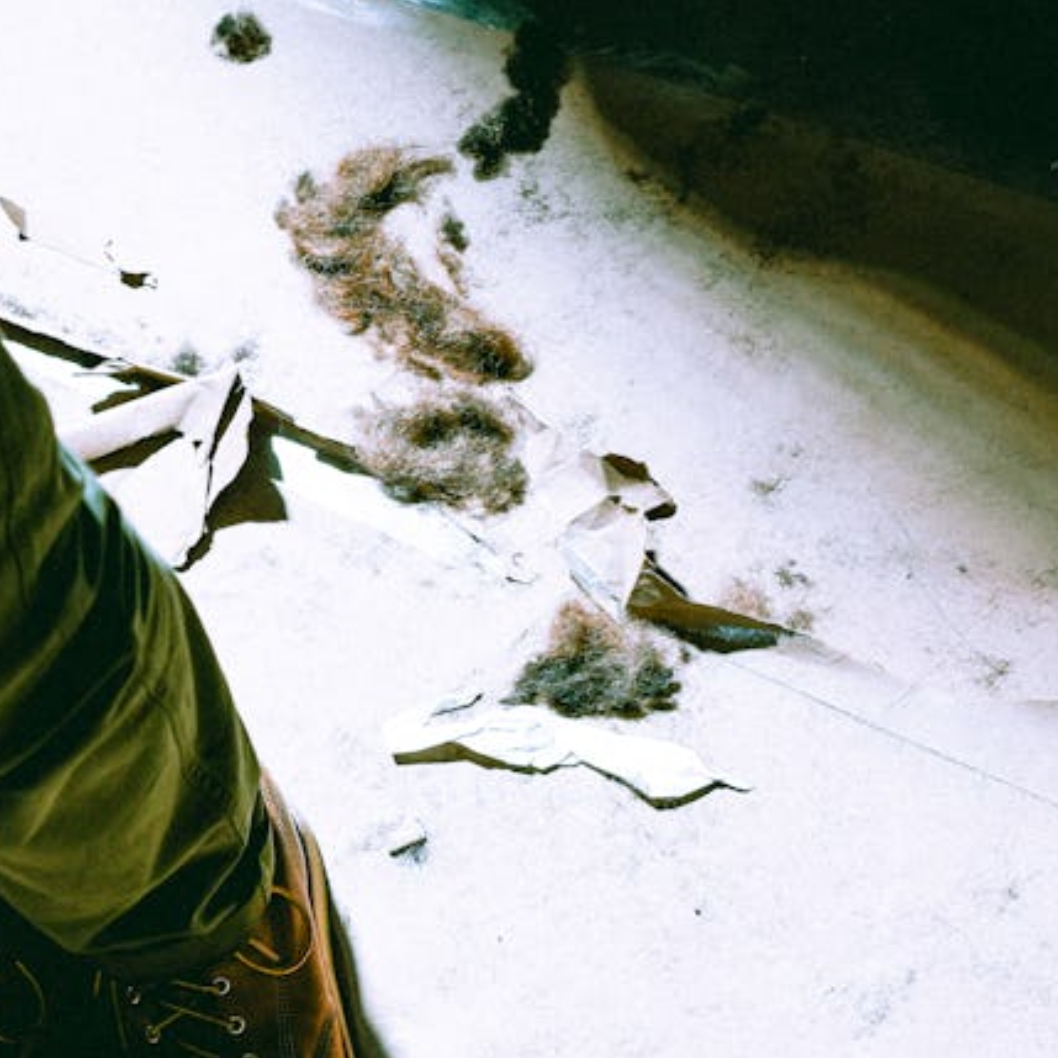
From the viewpoint of this photo, the clump of dark hair located at column 393, row 270 is 123 centimetres away.
From the viewpoint of this photo, the crumpled paper piece located at column 551, row 746 is 105 centimetres away.
From the viewpoint of this photo, the spot at column 284, row 615 is 113 centimetres away.
From the viewpoint of this photo, the spot at column 612, row 1027 is 97 centimetres away.
